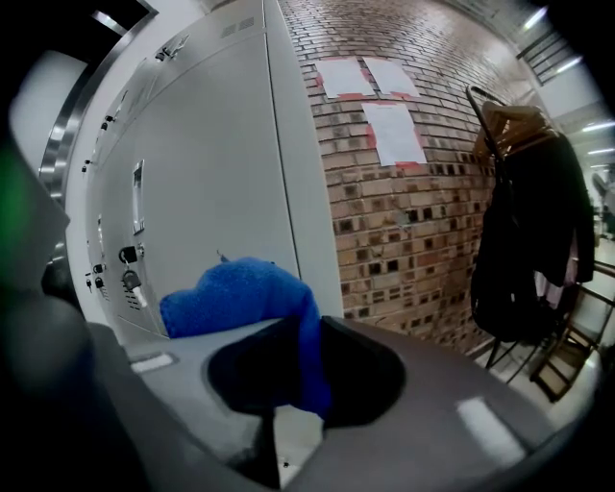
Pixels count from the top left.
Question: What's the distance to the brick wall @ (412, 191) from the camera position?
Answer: around 47.5 cm

